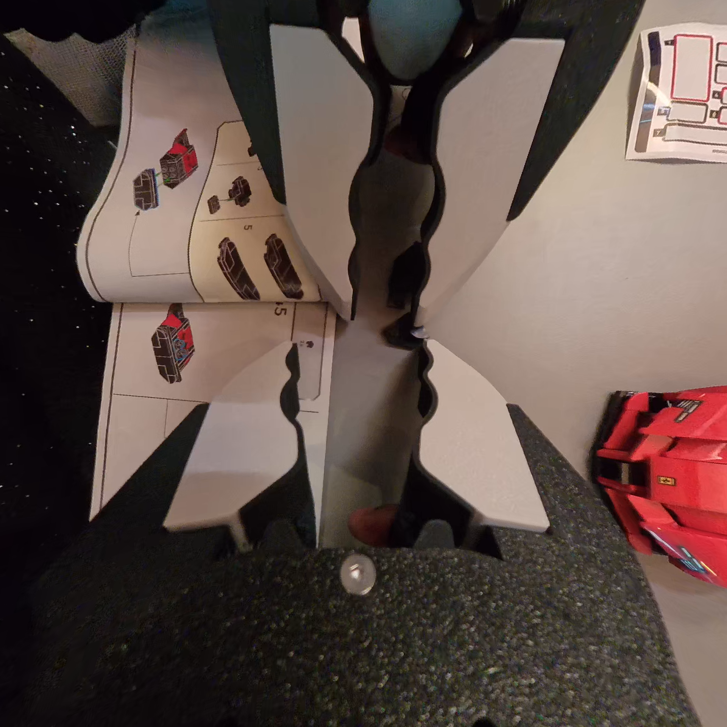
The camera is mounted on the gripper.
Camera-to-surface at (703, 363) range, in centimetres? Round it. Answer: 13 centimetres
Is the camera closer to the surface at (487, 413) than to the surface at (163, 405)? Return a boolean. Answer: true
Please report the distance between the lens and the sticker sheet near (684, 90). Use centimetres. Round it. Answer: 14 centimetres
